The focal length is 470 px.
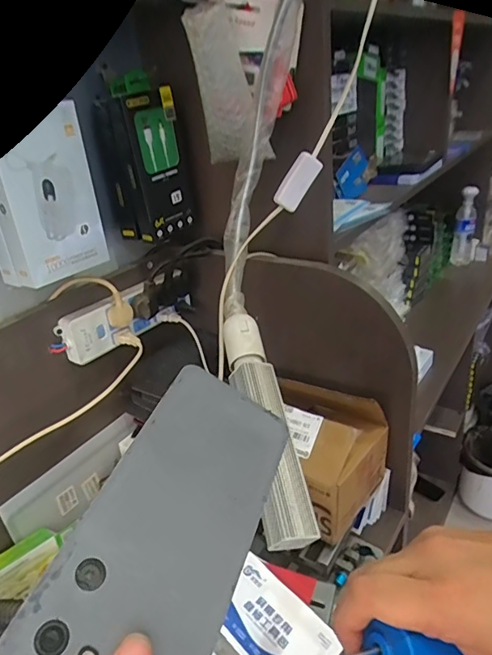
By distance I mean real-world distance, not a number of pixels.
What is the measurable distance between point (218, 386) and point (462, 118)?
1.441 m

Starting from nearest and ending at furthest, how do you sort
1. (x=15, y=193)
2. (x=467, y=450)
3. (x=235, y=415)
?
(x=235, y=415) → (x=15, y=193) → (x=467, y=450)

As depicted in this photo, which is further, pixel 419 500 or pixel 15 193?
pixel 419 500

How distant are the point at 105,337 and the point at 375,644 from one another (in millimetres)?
536

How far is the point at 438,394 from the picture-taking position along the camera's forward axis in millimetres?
1442

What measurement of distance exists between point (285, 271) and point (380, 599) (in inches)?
19.12

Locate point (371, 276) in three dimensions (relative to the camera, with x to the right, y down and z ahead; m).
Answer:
(0.286, -0.118, 1.072)

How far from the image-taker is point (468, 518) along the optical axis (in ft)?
5.141

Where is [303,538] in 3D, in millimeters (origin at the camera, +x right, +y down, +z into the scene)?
(42, 157, 348)

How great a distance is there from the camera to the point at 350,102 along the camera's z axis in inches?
31.47

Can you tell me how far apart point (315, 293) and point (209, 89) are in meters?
0.287

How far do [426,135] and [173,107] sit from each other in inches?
23.79

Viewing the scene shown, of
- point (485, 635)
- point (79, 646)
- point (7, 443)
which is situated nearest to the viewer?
point (79, 646)

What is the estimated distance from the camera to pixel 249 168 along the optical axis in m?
0.525

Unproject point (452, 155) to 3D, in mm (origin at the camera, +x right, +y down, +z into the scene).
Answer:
(509, -423, 1153)

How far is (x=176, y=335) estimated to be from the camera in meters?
0.779

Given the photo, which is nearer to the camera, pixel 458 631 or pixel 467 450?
pixel 458 631

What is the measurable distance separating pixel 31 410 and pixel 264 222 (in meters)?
0.396

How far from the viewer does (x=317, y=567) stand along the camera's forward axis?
0.624 meters

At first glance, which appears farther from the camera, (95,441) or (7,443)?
(95,441)

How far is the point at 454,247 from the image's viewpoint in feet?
5.031

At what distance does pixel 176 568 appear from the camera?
0.204 metres

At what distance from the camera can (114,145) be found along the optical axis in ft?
2.063
